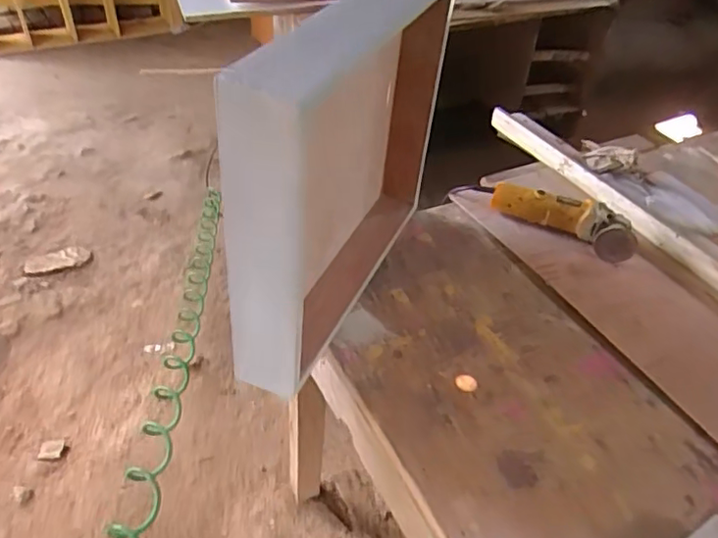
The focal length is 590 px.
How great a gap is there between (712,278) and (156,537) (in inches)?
52.58

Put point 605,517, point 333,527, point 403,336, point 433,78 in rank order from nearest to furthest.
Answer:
point 605,517, point 403,336, point 433,78, point 333,527

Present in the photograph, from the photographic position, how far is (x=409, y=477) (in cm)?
77.7

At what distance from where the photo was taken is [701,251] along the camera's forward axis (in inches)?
45.63

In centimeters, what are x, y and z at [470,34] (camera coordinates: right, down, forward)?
(45.7, -96.3, 241.0)

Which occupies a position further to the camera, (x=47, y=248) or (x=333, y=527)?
(x=47, y=248)

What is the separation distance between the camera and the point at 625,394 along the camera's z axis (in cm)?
90.6

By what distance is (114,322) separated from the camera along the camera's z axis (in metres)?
1.930

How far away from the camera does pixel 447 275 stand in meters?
1.070

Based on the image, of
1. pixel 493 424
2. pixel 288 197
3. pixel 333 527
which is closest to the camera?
pixel 288 197

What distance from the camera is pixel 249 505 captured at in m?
1.501

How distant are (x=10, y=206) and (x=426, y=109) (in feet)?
5.816

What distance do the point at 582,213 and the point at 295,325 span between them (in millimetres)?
655

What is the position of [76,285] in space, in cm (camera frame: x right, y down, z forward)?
(-95.7, 5.6, 199.5)

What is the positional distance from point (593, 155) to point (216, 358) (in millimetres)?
1189

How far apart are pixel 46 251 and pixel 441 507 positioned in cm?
184.5

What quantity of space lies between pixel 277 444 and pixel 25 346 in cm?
85.6

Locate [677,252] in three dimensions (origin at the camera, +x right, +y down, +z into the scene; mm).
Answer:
(602, -33, 1141)

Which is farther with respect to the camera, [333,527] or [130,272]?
[130,272]

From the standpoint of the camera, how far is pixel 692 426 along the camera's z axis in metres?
0.871

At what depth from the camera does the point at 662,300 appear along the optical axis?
1.071m

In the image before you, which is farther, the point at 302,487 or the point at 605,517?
the point at 302,487

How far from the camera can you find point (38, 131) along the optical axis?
2461mm
